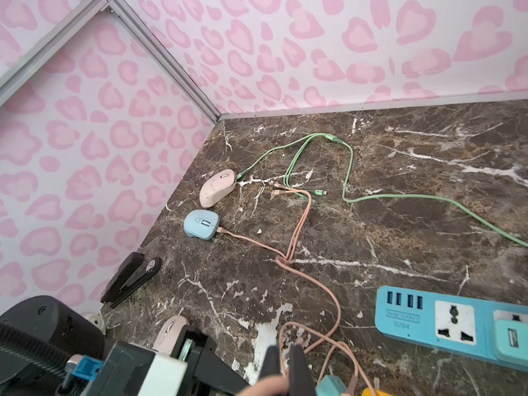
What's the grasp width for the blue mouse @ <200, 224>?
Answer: 57 millimeters
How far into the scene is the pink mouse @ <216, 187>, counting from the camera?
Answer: 601 millimeters
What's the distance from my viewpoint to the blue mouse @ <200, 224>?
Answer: 560 millimeters
